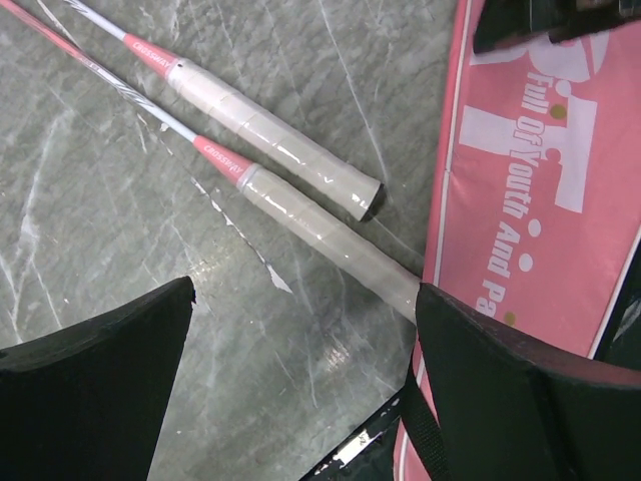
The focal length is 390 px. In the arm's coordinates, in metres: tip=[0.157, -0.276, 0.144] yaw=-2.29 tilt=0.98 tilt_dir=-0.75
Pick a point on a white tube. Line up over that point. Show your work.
White tube: pixel (357, 256)
Spot straight below the gripper: (303, 285)
Error right in the picture ~ 0.035 m
Error up in the picture ~ 0.020 m
Picture right, in the arm's axes = (cos(yaw), sin(yaw)) = (cos(-2.29), sin(-2.29)) = (-0.659, -0.752)
Picture up, in the arm's axes = (-sin(yaw), cos(yaw)) = (0.752, -0.659)
Move = error right * picture right + error up * picture up = 0.035 * (-0.659, -0.752) + 0.020 * (0.752, -0.659) = (-0.008, -0.040) m
Goal = tip + move = (0.157, -0.276) + (-0.008, -0.040) = (0.149, -0.316) m
Length of the move = sqrt((-0.008)**2 + (-0.040)**2) = 0.041 m
Already lined up (within 0.02 m)? 0.041 >= 0.02, so no
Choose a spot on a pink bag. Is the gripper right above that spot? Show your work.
Pink bag: pixel (535, 232)
Spot straight below the gripper: (303, 285)
Error right in the picture ~ 0.152 m
Error up in the picture ~ 0.036 m
Picture right, in the arm's axes = (cos(yaw), sin(yaw)) = (cos(-2.29), sin(-2.29)) = (-0.659, -0.752)
Picture up, in the arm's axes = (-sin(yaw), cos(yaw)) = (0.752, -0.659)
Move = error right * picture right + error up * picture up = 0.152 * (-0.659, -0.752) + 0.036 * (0.752, -0.659) = (-0.073, -0.138) m
Goal = tip + move = (0.157, -0.276) + (-0.073, -0.138) = (0.084, -0.414) m
Length of the move = sqrt((-0.073)**2 + (-0.138)**2) = 0.156 m
Lined up (within 0.02 m)? 0.156 >= 0.02, so no
